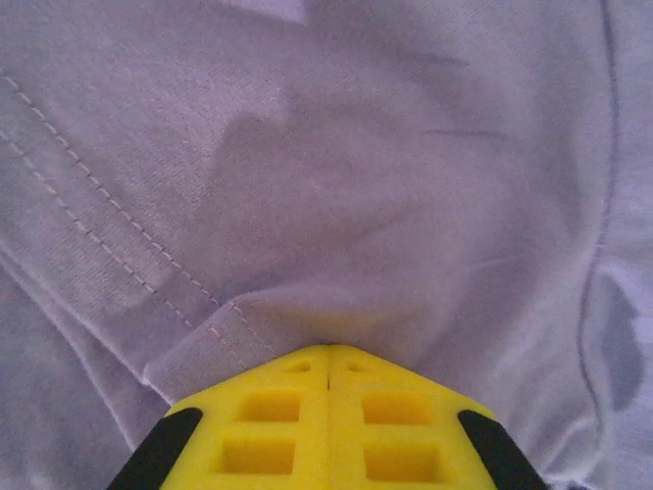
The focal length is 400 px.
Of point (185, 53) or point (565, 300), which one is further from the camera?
point (565, 300)

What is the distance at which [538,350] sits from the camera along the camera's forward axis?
107mm

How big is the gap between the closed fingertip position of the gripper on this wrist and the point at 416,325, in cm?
2.4

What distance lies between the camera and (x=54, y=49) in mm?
74

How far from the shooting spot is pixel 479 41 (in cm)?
8.9

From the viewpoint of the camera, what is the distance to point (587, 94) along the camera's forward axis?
9.6 cm

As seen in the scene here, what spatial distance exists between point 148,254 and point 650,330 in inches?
5.11

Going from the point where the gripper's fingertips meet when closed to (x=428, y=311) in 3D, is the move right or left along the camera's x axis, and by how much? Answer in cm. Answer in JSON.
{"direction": "right", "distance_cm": 2.4}

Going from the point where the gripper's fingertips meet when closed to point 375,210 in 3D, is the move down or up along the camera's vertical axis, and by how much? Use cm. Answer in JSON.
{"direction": "up", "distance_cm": 3.7}

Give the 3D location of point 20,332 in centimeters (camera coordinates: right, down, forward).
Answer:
(-6.2, 1.8, 8.0)

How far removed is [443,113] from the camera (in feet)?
0.30

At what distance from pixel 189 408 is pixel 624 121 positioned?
118 mm

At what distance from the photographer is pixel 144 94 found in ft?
0.26

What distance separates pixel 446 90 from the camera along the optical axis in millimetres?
89

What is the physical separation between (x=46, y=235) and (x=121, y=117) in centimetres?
2.8

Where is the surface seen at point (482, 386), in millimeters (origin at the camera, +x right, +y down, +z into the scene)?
(41, 37, 103)

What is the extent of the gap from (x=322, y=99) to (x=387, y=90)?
0.047ft

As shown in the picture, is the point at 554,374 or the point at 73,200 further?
the point at 554,374

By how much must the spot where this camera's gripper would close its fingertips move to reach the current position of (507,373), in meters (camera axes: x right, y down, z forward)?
(0.047, 0.005, 0.010)

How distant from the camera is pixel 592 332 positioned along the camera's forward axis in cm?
11.1

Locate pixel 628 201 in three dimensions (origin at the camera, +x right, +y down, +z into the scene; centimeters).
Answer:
(7.9, -1.1, 10.3)

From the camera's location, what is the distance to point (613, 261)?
105 mm

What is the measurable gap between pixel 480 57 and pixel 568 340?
78 mm

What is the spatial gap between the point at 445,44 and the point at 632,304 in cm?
8.7
